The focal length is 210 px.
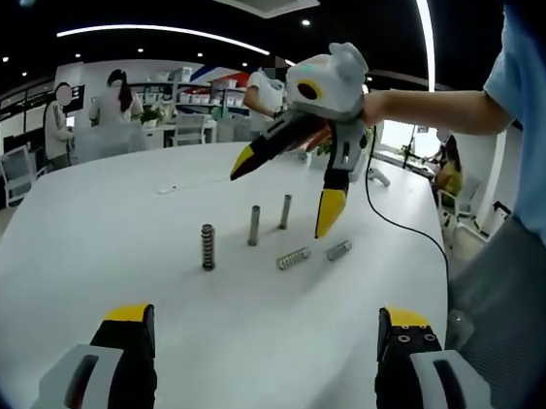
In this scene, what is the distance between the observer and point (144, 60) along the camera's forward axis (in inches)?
140.55

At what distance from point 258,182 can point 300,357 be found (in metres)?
0.468

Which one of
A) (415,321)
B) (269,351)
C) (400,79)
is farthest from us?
(400,79)

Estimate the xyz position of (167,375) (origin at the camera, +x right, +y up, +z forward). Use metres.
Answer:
(-0.085, -0.135, 0.103)

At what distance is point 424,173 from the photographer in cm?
238.2

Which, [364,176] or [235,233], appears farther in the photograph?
[364,176]

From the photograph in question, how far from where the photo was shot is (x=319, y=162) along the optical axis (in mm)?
865

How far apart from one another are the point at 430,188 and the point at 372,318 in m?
1.261

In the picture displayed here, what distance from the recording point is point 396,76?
11.926 feet

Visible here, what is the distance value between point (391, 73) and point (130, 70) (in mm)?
6512

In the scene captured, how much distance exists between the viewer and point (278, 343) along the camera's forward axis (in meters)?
0.155

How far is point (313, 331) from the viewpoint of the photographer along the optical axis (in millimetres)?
170

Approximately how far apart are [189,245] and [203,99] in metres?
6.002

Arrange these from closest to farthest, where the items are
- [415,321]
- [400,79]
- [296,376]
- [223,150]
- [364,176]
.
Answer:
1. [415,321]
2. [296,376]
3. [364,176]
4. [223,150]
5. [400,79]

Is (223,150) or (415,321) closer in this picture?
(415,321)

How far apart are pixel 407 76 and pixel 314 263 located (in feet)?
17.900

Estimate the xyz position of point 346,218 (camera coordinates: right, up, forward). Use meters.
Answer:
(0.161, -0.030, 0.427)

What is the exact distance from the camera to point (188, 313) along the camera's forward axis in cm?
16.9

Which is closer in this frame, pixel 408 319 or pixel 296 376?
pixel 408 319

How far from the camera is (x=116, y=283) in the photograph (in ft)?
0.575

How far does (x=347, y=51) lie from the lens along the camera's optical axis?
15.0cm

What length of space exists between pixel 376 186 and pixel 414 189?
347mm

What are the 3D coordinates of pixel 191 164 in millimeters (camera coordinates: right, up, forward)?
(-288, 145, 679)
